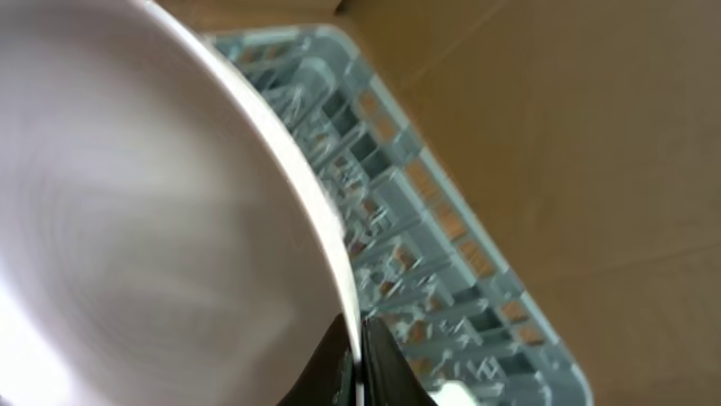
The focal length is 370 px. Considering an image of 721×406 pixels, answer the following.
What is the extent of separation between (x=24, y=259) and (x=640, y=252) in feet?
1.902

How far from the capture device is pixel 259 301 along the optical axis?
11.6 cm

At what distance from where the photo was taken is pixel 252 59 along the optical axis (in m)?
0.337

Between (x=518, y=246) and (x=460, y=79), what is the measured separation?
26.7cm

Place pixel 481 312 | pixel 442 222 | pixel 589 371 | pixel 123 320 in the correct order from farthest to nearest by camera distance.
pixel 589 371, pixel 481 312, pixel 442 222, pixel 123 320

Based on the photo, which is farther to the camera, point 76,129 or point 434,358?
point 434,358

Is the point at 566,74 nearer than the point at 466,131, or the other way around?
the point at 566,74

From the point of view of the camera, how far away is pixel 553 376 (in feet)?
1.305

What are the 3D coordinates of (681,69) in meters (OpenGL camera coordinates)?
(0.347, 0.142, -0.389)

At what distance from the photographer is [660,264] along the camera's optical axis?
17.57 inches

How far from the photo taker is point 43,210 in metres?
0.126

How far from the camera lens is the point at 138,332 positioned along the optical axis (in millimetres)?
137

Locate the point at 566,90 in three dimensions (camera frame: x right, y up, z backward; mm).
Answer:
(265, 140, -460)

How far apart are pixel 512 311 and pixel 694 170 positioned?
0.845 feet

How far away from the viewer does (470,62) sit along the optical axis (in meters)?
0.526

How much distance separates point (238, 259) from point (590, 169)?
49.0 centimetres

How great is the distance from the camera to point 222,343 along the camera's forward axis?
127 millimetres

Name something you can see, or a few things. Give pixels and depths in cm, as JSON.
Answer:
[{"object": "white plate", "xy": [147, 203], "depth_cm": 11.9}]
